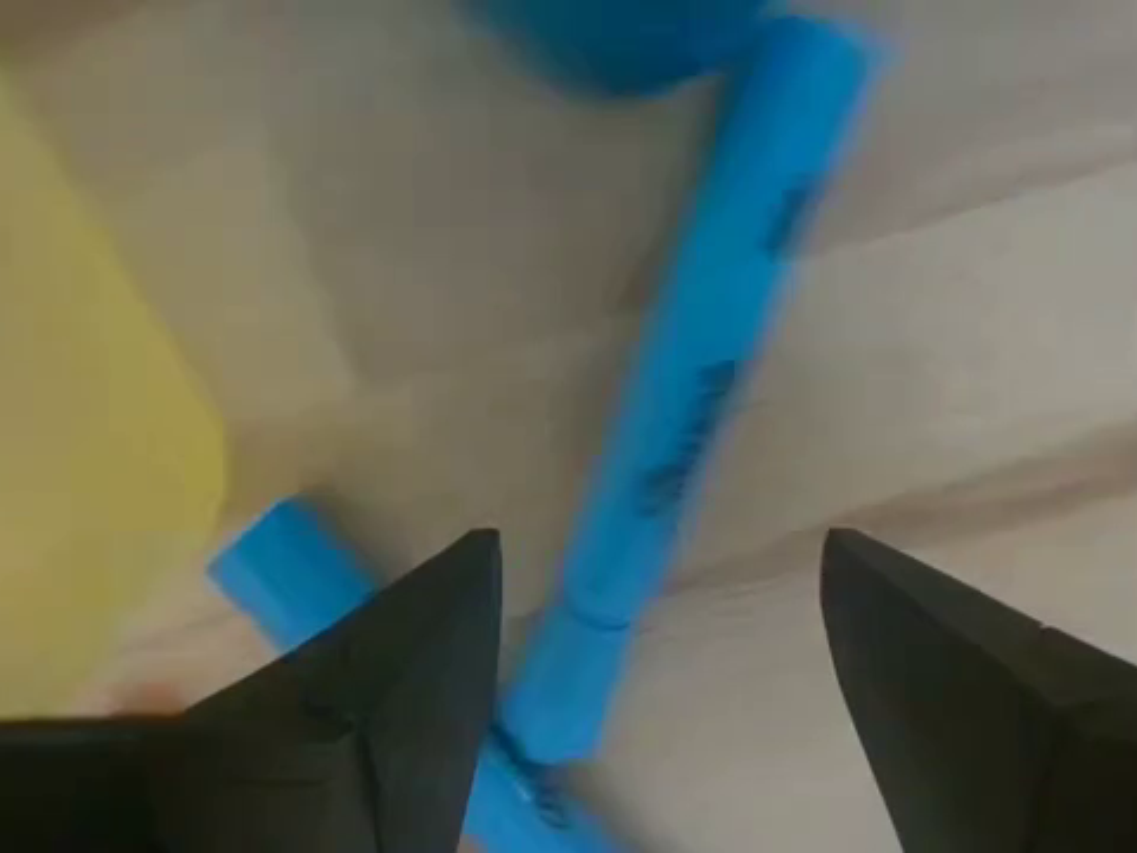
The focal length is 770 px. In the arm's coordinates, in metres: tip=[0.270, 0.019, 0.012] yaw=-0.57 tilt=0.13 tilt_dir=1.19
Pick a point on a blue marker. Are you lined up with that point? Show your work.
Blue marker: at (685, 427)
Where the gripper would land: (664, 529)
Error right in the image ≈ 0.003 m
Error up in the image ≈ 0.016 m
Image right, in the arm's axes = (cos(yaw), sin(yaw)) = (cos(-0.57), sin(-0.57)) = (0.842, -0.540)
Image up, in the arm's axes = (-sin(yaw), cos(yaw)) = (0.540, 0.842)
Move = error right * image right + error up * image up = 0.003 * (0.842, -0.540) + 0.016 * (0.540, 0.842) = (0.011, 0.012) m
New position = tip + move = (0.270, 0.019) + (0.011, 0.012) = (0.281, 0.031) m
Distance to move = sqrt(0.011^2 + 0.012^2) = 0.016 m
Lined up (within 0.02 m)? 0.016 < 0.02, so yes
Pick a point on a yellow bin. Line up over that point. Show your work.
Yellow bin: at (10, 403)
Where the gripper would land: (664, 529)
Error right in the image ≈ -0.114 m
Error up in the image ≈ 0.017 m
Image right, in the arm's axes = (cos(yaw), sin(yaw)) = (cos(-0.57), sin(-0.57)) = (0.842, -0.540)
Image up, in the arm's axes = (-sin(yaw), cos(yaw)) = (0.540, 0.842)
Move = error right * image right + error up * image up = -0.114 * (0.842, -0.540) + 0.017 * (0.540, 0.842) = (-0.087, 0.076) m
New position = tip + move = (0.270, 0.019) + (-0.087, 0.076) = (0.183, 0.095) m
Distance to move = sqrt((-0.087)^2 + 0.076^2) = 0.116 m
Lined up to begin with (within 0.02 m)? 0.116 >= 0.02, so no
